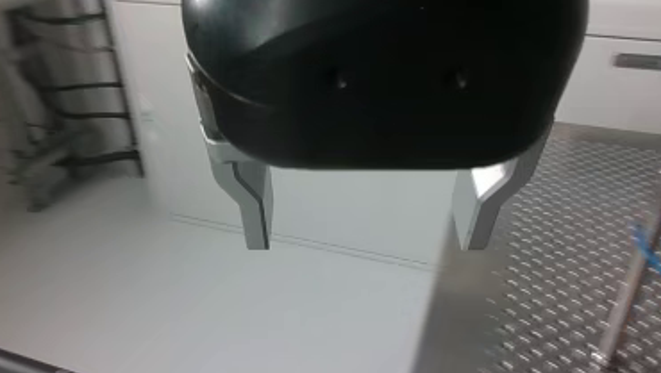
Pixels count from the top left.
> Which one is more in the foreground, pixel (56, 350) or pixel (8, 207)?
pixel (56, 350)
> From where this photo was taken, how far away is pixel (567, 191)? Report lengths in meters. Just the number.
0.62
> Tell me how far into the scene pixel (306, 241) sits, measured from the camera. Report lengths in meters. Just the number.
1.67
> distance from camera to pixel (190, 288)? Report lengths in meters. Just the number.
1.51
